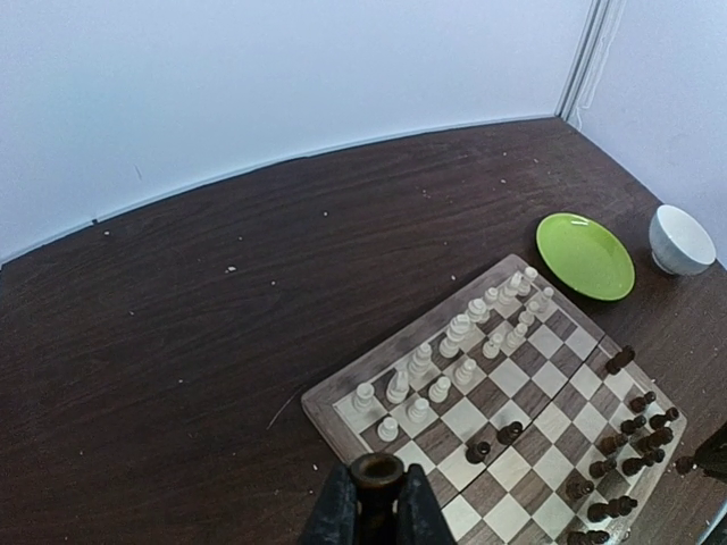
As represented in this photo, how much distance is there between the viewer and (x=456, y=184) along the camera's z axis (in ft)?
1.77

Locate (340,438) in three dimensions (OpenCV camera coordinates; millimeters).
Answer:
(-27, 123, 286)

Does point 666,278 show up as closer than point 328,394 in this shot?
No

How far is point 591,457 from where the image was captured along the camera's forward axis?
28.0 cm

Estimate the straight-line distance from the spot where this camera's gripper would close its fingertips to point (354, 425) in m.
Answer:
0.21

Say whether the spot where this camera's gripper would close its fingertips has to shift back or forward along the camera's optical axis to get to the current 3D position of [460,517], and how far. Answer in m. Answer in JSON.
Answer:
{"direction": "forward", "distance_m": 0.157}

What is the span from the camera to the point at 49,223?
0.43m

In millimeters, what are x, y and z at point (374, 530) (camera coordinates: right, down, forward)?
(0, 47, 63)

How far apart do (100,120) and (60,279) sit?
0.21 meters

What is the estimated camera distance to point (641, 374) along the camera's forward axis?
0.33 m

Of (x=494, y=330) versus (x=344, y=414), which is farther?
(x=494, y=330)

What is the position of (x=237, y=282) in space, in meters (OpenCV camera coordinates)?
(-0.150, -0.001, 0.404)

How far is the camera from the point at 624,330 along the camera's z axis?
1.304 ft

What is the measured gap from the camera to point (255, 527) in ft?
0.84

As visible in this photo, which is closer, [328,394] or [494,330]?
[328,394]

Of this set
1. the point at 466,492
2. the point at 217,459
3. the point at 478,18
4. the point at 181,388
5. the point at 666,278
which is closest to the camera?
the point at 466,492

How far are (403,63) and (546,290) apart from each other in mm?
417

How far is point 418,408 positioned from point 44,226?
581 millimetres

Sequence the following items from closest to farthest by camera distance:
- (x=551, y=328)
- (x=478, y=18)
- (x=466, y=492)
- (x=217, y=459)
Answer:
1. (x=466, y=492)
2. (x=217, y=459)
3. (x=551, y=328)
4. (x=478, y=18)

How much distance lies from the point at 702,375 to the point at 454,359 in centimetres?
35.8

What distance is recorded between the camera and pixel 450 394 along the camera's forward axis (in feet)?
1.03

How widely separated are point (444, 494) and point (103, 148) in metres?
0.57

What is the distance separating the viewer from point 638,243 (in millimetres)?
501

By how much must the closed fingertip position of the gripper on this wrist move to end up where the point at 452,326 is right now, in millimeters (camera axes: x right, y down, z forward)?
(63, -18, 215)

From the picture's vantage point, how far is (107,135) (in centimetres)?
40.2

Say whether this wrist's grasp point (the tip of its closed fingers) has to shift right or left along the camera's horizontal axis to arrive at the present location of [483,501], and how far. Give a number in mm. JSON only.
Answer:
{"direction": "right", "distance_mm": 85}

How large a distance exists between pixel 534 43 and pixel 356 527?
0.81 metres
